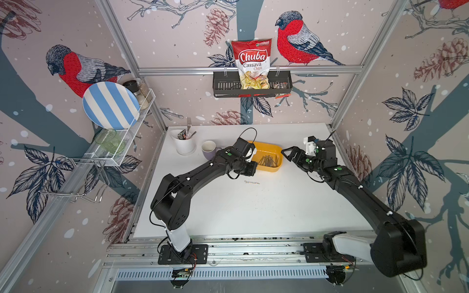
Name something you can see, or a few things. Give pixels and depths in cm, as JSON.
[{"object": "white utensil holder cup", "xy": [184, 146], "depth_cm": 101.9}, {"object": "metal fork", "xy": [188, 120], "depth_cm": 107.3}, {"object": "red Chuba chips bag", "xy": [254, 74], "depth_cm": 86.9}]
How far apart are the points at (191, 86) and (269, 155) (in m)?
0.629
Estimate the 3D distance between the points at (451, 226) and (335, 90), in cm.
79.0
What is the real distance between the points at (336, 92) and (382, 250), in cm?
92.9
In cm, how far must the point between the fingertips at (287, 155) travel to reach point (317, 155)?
18.4
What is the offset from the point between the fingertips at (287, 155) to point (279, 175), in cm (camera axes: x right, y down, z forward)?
-0.5, 12.5, 16.3
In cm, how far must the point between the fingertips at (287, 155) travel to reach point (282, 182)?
20.8
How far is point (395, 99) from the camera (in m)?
0.776
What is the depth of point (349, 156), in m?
1.116
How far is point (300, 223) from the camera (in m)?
0.847
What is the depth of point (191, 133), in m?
1.069
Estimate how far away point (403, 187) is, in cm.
74.9
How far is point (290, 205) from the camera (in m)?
0.887
